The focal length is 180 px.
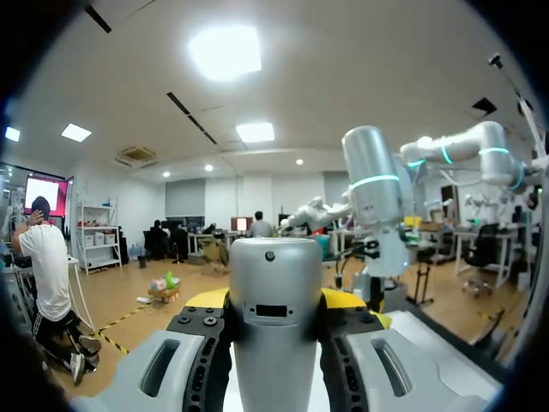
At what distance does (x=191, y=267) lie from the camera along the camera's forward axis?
380.7 cm

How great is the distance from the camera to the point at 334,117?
2.499m

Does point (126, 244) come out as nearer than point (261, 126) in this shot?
No

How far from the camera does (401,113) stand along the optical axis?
6.723 ft

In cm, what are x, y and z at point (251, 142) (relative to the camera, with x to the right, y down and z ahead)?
(-53.7, -139.4, 339.2)

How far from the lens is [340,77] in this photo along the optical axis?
1.587 meters

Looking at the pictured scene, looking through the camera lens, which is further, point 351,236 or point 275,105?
point 351,236

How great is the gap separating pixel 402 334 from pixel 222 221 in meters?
4.921

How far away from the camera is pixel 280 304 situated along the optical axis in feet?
0.236

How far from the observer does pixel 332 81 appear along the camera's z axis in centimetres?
168.1

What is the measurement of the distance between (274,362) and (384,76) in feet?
8.046

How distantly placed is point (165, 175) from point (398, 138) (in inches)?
233.01

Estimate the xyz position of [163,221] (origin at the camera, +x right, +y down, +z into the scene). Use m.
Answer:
(-3.598, 0.269, 4.851)

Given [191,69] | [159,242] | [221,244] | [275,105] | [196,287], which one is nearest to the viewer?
[191,69]

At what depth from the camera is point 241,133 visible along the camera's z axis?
295.3cm

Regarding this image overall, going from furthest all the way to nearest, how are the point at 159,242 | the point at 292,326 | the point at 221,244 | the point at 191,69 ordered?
the point at 159,242
the point at 221,244
the point at 191,69
the point at 292,326

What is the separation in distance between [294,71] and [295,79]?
13.2 cm

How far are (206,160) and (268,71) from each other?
285.8cm

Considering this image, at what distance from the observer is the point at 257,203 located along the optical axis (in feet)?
15.734

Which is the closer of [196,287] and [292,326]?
[292,326]

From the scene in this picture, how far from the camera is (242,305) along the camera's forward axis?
75 millimetres

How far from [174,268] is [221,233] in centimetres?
156.2

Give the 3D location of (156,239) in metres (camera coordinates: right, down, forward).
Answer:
(-3.499, 0.763, 4.318)
